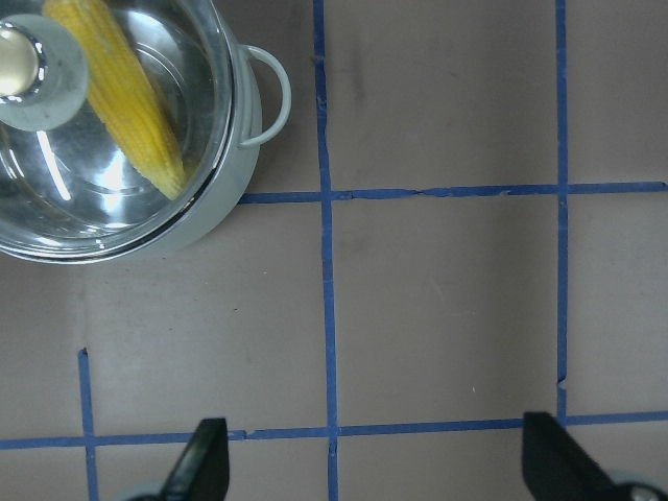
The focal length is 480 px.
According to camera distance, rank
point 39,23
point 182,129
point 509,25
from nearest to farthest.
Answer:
point 39,23, point 182,129, point 509,25

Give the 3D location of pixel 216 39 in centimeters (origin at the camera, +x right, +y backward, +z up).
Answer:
(-8.7, -33.8, 14.6)

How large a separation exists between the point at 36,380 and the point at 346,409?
12.29 inches

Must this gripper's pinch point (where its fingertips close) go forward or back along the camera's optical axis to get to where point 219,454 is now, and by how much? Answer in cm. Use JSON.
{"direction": "back", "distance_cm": 2.6}

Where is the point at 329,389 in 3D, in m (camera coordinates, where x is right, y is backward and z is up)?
(-0.011, -0.489, -0.144)

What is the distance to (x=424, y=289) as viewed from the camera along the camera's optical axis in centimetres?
48.5

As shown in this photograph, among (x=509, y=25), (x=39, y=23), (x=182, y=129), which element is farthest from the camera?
(x=509, y=25)

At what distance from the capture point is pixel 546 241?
1.593 ft

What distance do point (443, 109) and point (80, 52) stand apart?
31.5cm

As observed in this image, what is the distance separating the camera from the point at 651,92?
47.8 centimetres

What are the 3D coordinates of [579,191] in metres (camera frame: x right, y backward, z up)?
(0.240, -0.483, 0.056)

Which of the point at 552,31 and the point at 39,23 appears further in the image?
the point at 552,31

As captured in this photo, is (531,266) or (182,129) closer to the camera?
(182,129)

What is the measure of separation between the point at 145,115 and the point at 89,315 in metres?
0.219

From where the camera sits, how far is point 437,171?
0.477 meters

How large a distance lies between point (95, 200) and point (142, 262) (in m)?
0.077

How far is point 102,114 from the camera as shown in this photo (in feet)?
1.247

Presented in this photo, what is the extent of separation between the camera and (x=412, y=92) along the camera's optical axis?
0.471 m

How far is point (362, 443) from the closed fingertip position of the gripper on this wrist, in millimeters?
362

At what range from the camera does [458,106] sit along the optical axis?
1.553ft

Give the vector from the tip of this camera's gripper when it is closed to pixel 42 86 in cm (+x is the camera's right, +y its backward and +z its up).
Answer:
(-18.4, -11.9, 15.4)

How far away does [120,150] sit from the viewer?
0.429m

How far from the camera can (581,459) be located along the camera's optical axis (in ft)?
0.382

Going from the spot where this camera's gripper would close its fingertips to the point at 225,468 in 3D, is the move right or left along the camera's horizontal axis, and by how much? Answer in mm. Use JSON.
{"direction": "left", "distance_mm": 45}

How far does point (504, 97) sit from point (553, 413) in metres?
0.326

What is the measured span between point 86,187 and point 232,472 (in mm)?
312
